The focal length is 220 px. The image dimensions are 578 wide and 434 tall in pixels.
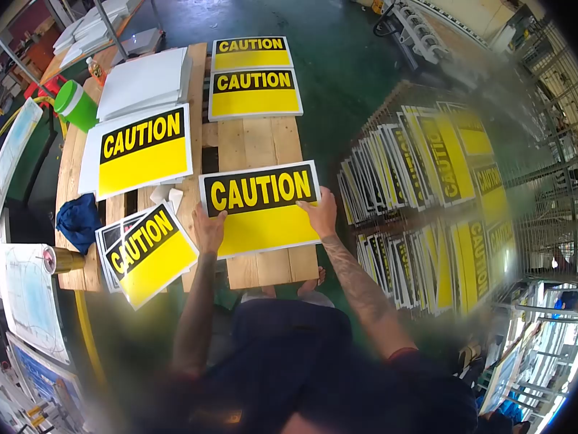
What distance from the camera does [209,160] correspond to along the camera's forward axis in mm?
743

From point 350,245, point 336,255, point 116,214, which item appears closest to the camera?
point 336,255

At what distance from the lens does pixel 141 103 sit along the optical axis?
0.56m

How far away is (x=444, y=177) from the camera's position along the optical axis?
0.61 m

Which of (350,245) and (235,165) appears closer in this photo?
(235,165)

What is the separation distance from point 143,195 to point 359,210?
1115 millimetres

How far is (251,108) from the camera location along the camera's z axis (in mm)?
727

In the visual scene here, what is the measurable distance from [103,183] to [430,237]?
114.8 centimetres

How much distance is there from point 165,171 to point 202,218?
0.18 metres

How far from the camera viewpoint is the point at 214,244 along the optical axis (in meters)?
0.52

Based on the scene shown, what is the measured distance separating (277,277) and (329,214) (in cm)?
28.0

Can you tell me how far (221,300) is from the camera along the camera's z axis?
1369 millimetres

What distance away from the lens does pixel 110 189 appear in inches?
20.50

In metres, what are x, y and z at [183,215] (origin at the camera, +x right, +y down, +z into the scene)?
(-0.352, -0.005, 0.687)

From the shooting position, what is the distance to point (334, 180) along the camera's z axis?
1.81m

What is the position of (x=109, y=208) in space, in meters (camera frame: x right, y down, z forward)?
(-0.678, -0.035, 0.638)

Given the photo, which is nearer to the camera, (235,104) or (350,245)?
(235,104)

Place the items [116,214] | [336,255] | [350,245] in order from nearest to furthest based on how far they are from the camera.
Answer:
[336,255] < [116,214] < [350,245]

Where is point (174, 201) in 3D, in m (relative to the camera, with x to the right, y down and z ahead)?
(-0.391, -0.056, 0.686)

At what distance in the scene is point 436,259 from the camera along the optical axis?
2.226 ft

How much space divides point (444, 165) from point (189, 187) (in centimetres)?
89.1

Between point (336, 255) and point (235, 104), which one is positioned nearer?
point (336, 255)

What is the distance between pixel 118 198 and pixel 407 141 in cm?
112.0
